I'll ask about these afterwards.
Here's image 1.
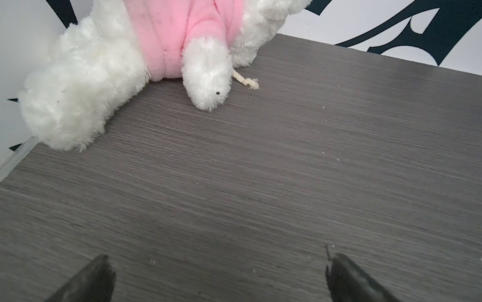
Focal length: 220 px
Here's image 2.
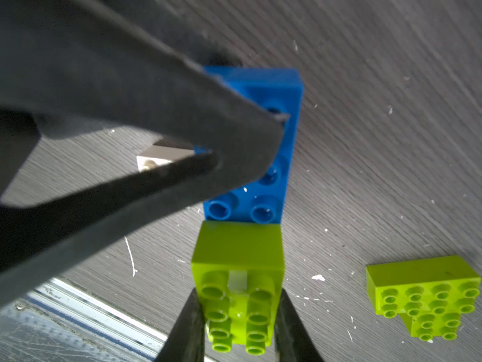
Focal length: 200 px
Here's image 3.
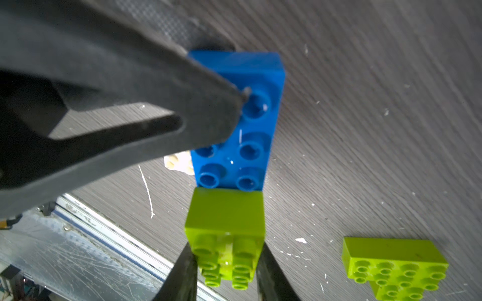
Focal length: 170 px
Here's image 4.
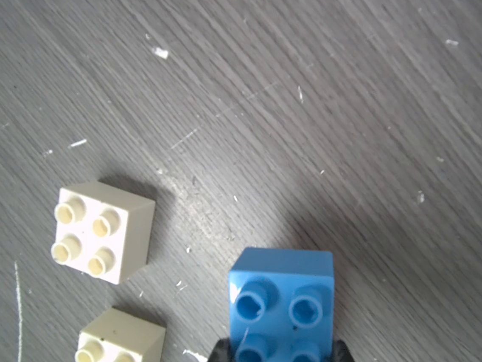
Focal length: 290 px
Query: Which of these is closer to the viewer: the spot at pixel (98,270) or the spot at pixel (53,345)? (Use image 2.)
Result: The nearer one is the spot at pixel (98,270).
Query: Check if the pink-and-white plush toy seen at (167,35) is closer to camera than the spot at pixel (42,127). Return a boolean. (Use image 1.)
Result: false
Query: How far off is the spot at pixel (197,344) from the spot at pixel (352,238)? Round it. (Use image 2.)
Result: It comes to 13 centimeters.
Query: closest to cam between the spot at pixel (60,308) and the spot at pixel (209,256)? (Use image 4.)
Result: The spot at pixel (209,256), by the look of it.
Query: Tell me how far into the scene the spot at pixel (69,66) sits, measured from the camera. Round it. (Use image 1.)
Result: The spot at pixel (69,66) sits about 17 centimeters away.
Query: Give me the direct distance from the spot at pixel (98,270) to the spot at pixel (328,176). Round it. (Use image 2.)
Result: approx 23 centimeters
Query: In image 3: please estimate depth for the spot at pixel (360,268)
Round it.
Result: It's 14 centimeters away.
